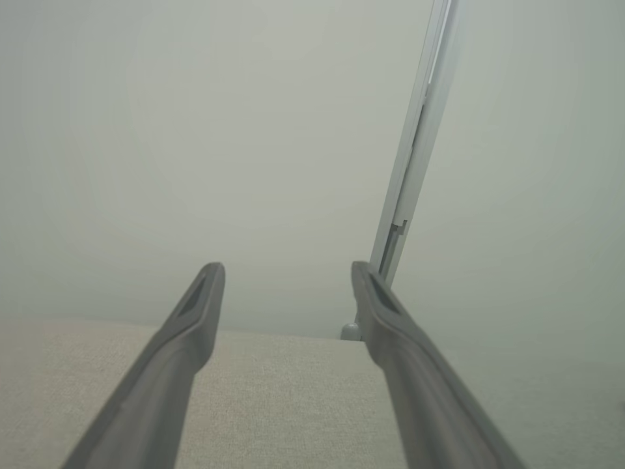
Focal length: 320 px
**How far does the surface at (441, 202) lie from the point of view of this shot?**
729 millimeters

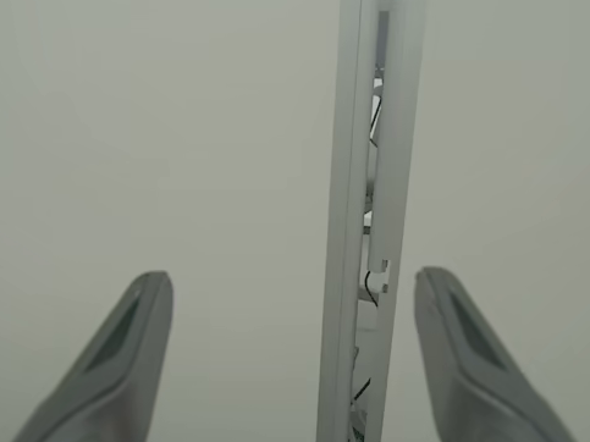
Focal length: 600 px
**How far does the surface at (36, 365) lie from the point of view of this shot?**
683 millimeters

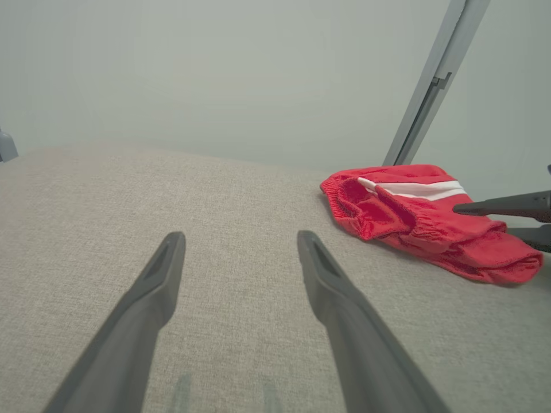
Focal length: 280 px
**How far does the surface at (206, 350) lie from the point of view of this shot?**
162 millimeters

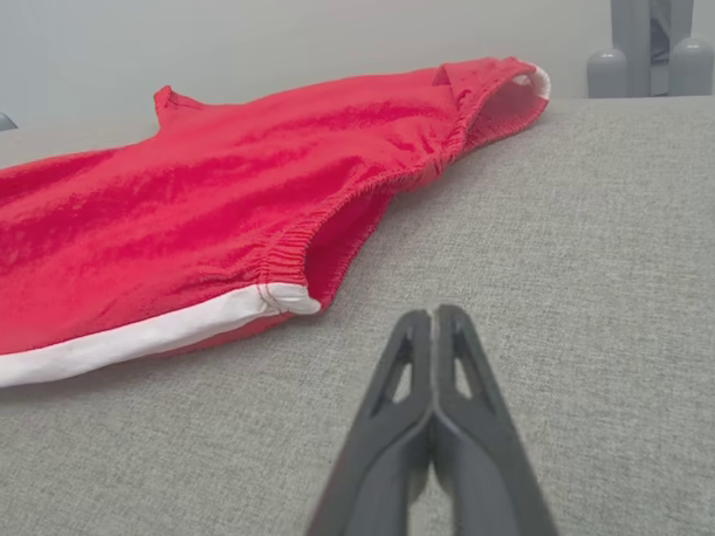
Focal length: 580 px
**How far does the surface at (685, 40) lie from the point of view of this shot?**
484 millimeters

